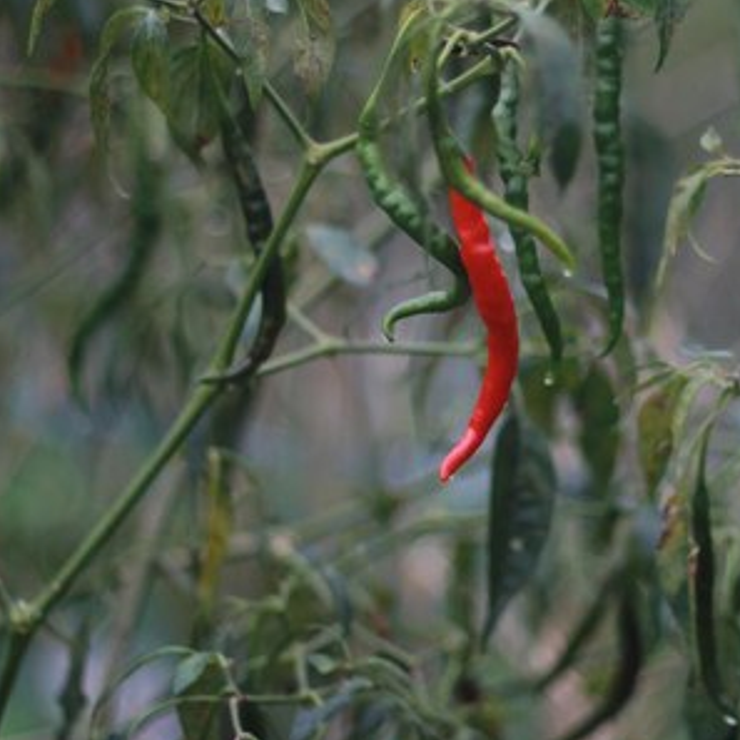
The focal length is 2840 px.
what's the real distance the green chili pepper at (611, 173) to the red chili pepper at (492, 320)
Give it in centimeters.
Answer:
6.4
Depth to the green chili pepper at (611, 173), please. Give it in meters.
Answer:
0.959
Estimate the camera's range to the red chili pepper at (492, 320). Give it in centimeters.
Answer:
95.5
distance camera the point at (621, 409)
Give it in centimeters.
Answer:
117.8
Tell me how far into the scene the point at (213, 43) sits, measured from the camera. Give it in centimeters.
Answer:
102.8
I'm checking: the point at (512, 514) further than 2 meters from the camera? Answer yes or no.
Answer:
No.
